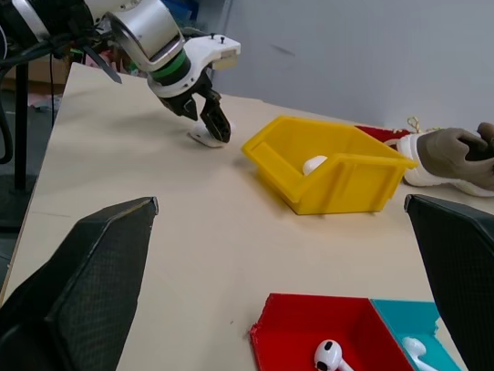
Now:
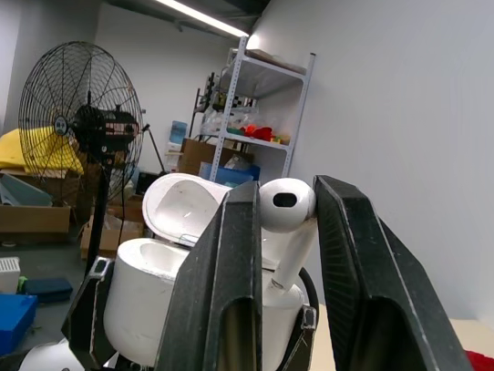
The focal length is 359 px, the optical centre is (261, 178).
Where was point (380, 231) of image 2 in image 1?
on the gripper
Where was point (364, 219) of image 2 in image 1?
on the gripper
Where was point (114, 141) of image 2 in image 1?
out of view
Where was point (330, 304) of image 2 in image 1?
on the gripper
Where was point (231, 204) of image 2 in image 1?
on the gripper
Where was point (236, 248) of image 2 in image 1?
on the gripper
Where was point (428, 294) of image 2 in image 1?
on the gripper
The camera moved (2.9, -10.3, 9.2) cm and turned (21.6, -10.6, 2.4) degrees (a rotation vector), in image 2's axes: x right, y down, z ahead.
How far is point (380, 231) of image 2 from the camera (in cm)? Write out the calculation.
Same point in image 1: it moves with the camera, so can't triangulate
Estimated depth: about 6.9 cm
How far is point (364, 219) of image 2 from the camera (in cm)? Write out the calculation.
Same point in image 1: it moves with the camera, so can't triangulate
Estimated depth: about 7.2 cm
